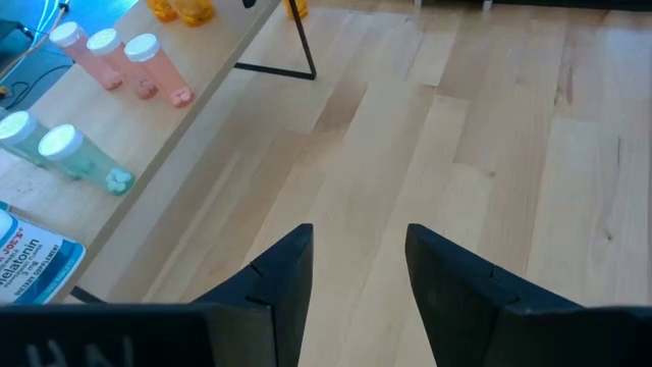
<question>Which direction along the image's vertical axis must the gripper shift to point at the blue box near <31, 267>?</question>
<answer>Down.</answer>
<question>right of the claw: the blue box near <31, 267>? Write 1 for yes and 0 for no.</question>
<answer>0</answer>
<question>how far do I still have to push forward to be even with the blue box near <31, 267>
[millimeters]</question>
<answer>84 mm.</answer>
